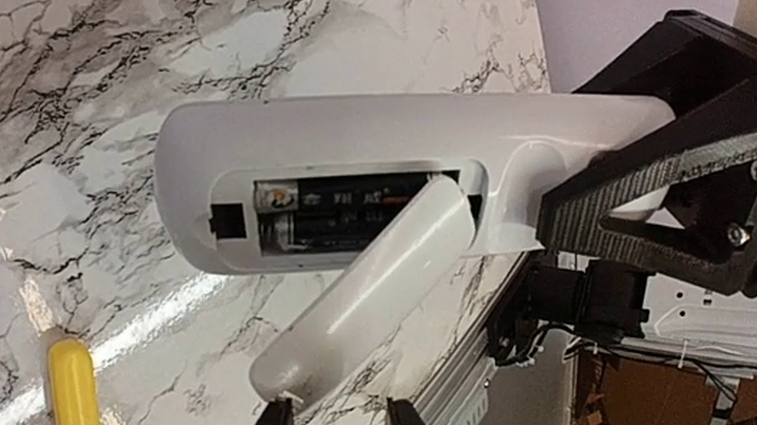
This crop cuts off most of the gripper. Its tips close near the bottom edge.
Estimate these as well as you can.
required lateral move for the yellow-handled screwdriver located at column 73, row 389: left
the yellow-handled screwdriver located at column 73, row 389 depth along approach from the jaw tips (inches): 1.7
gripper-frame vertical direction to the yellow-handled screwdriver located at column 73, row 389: down
